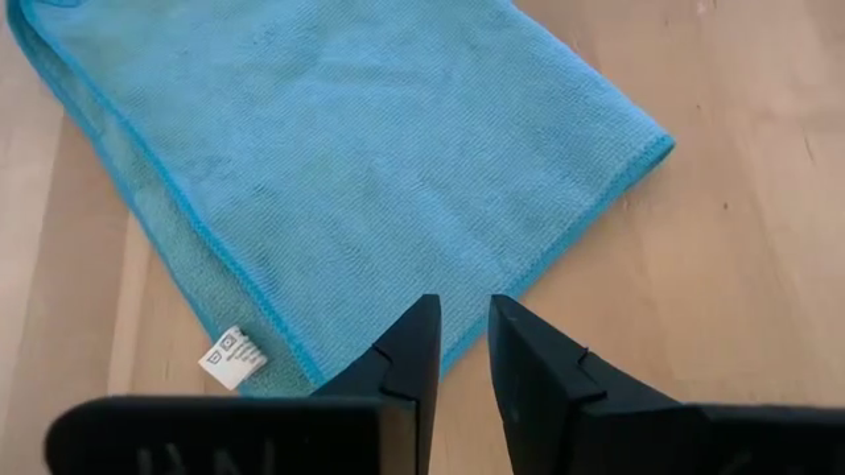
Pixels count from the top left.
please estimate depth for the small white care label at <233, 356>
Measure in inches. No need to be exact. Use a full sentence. Measured from the camera, the small white care label at <233, 356> is 7 inches away.
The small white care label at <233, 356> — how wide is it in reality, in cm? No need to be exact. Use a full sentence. The span of the small white care label at <233, 356> from edge to edge is 2 centimeters.
